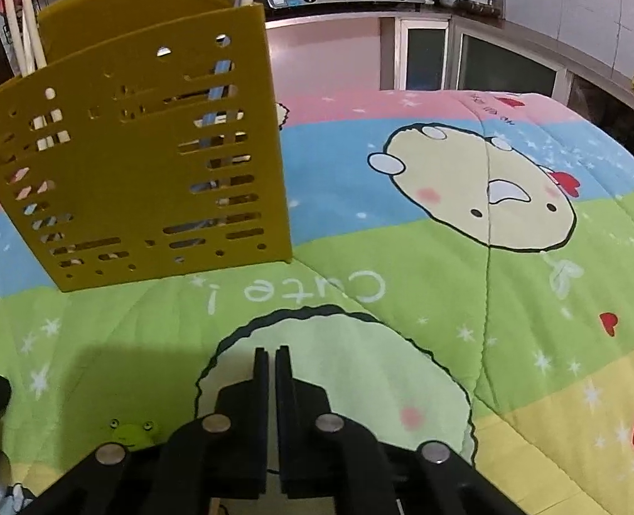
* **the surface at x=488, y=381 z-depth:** 13 cm
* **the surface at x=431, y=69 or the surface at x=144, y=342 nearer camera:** The surface at x=144, y=342
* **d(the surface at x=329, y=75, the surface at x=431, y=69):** 50 cm
